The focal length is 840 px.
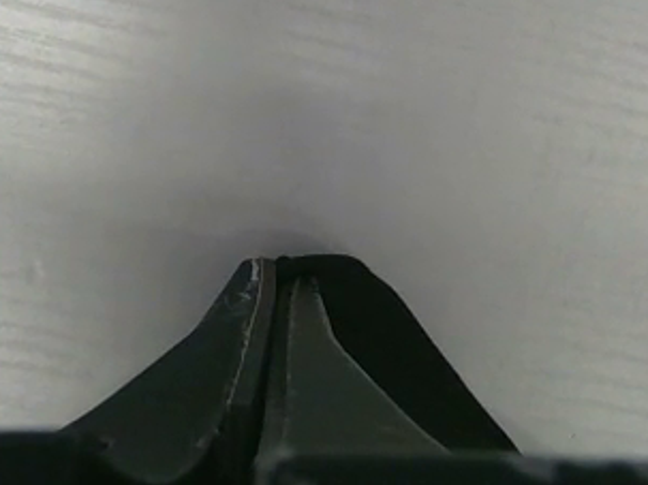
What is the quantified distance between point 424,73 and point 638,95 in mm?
41

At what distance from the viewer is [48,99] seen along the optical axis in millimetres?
138

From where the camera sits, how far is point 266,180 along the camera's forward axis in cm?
14.8

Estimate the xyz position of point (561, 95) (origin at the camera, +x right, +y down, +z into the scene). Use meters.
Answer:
(0.043, -0.027, 0.151)

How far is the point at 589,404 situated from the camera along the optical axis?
171 mm

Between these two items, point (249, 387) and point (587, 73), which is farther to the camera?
point (587, 73)

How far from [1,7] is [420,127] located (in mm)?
73

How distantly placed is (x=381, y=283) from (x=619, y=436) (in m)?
0.062

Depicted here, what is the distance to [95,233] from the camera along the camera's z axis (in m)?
0.146

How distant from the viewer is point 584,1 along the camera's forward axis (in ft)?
0.482

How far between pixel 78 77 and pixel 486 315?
0.282 feet

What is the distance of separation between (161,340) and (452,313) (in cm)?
5.4

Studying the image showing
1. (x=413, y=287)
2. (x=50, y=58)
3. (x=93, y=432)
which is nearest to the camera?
(x=93, y=432)

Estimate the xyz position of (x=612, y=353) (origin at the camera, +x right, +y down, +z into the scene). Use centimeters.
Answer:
(5.7, 2.2, 16.8)

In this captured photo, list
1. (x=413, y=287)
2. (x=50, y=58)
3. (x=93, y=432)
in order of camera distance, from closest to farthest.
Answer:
(x=93, y=432) < (x=50, y=58) < (x=413, y=287)

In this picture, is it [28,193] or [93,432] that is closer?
[93,432]

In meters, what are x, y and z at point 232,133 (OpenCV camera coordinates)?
(-0.016, -0.019, 0.144)

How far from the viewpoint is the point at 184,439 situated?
0.076 metres

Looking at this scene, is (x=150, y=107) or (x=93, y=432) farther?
(x=150, y=107)

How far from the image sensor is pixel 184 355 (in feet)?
0.330

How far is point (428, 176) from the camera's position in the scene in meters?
0.152

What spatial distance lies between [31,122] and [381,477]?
121 millimetres

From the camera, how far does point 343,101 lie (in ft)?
0.478
